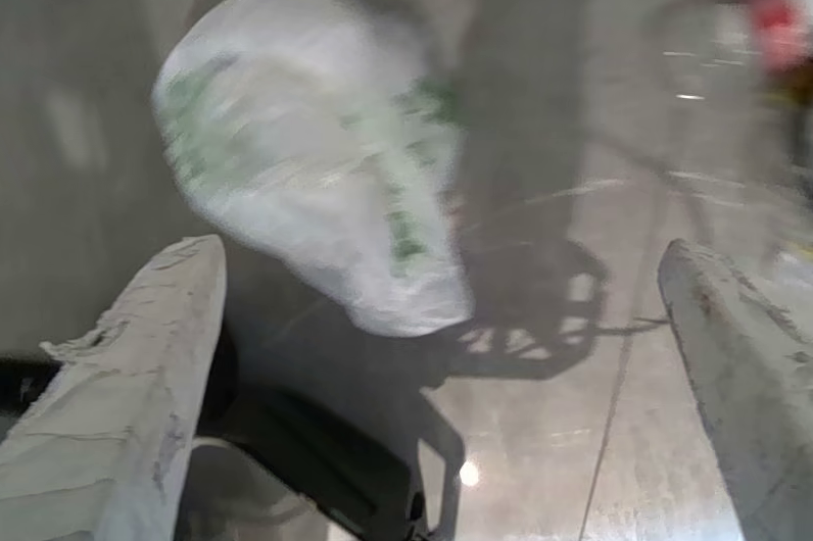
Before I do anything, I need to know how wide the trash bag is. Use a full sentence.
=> Width-wise, the trash bag comes in at 23.5 centimeters.
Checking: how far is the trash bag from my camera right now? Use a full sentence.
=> The distance from the camera to the trash bag is 44.4 centimeters.
